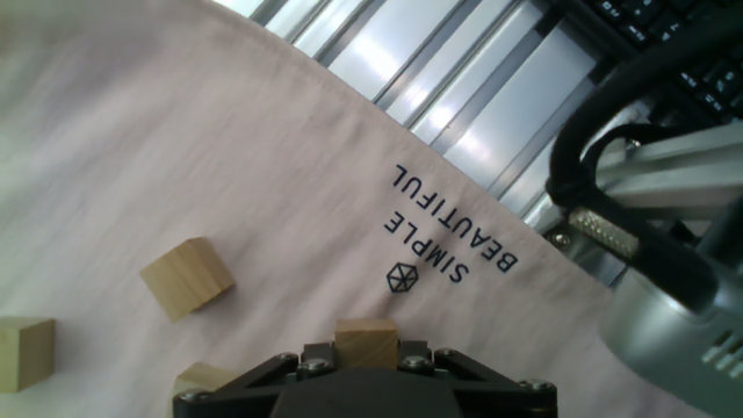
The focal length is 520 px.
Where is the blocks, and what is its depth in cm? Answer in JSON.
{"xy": [186, 279], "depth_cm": 25.3}
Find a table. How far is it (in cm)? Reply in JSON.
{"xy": [441, 80], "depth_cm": 28.9}
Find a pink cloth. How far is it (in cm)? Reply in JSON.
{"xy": [232, 138], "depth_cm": 28.2}
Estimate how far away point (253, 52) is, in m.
0.276
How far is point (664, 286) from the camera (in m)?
0.099
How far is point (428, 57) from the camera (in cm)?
28.9
